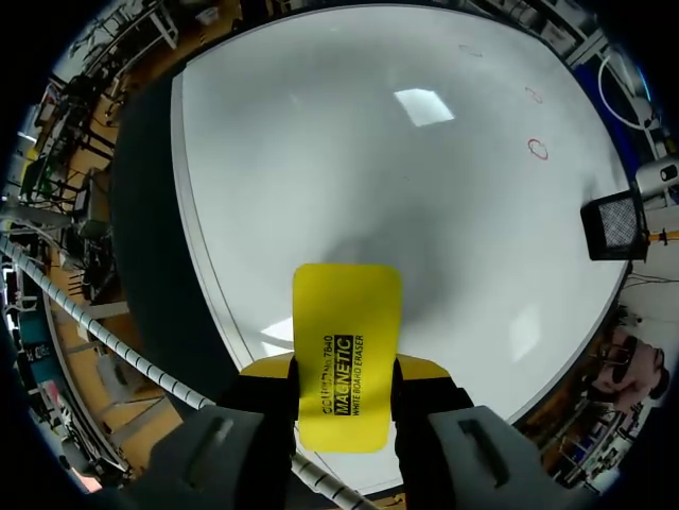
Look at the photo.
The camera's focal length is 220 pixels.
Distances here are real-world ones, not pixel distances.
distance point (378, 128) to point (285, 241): 11.4 centimetres
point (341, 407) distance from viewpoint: 8.6 centimetres
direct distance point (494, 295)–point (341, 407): 14.5 centimetres
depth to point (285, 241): 15.1 centimetres
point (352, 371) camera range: 8.8 centimetres
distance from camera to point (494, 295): 15.1 centimetres
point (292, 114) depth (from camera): 15.5 centimetres
